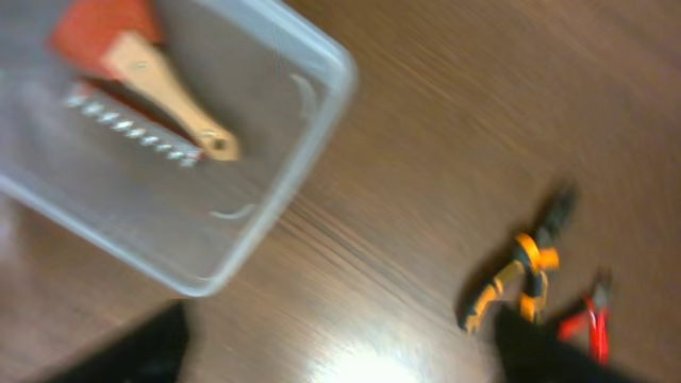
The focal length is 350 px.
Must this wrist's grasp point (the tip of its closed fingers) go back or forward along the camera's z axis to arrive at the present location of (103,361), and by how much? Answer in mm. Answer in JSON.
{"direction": "back", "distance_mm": 31}

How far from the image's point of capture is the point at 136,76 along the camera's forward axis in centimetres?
28.6

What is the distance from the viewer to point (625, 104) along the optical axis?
1.008 feet

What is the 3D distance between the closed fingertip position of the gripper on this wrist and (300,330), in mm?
264

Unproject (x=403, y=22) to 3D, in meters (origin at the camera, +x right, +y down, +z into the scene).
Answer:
(0.058, -0.146, 0.299)

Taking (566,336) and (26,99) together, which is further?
(566,336)

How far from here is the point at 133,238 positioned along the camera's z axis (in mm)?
325

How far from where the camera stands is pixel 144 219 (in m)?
0.322

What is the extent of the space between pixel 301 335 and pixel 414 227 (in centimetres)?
15.3

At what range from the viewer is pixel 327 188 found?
0.318 m

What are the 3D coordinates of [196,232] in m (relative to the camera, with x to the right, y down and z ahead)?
(-0.133, 0.040, 0.324)

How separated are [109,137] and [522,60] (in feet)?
1.241

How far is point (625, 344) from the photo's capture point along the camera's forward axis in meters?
0.337

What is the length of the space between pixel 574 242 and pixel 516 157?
3.91 inches

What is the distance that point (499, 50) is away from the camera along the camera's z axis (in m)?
0.302

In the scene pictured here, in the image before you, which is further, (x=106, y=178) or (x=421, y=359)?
(x=421, y=359)

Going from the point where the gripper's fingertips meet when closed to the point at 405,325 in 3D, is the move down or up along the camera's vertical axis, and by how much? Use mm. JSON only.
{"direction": "down", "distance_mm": 96}

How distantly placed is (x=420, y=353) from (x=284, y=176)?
219mm

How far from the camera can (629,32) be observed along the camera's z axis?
299mm

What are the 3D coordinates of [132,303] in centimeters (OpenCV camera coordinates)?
(-20.0, 11.1, 33.4)

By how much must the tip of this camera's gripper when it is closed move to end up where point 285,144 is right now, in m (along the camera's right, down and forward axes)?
(-0.046, -0.076, 0.218)

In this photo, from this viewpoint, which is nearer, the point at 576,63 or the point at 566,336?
the point at 576,63

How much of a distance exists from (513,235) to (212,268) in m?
0.286

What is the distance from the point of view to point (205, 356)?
34.1cm

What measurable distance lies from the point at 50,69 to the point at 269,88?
19.6cm
